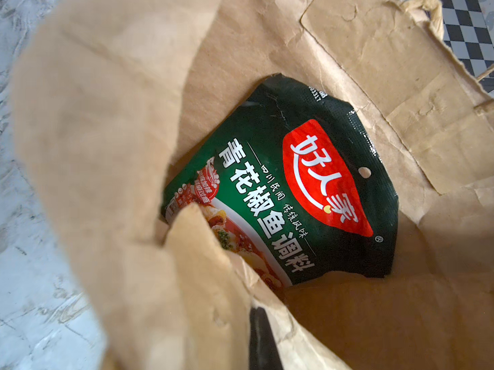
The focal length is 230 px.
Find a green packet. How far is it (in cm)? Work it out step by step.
Position in the image: (287, 181)
Opposite edges: (213, 133), (394, 250)
Size in pixels = √((394 − 213)² + (250 − 133)²) = 216 px
Actual size ≈ 18.0 cm
Depth = focal length × actual size / size in pixels = 230 × 18.0 / 216 = 19.2 cm
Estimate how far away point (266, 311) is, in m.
0.092
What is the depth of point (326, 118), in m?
0.178
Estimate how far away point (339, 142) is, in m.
0.182
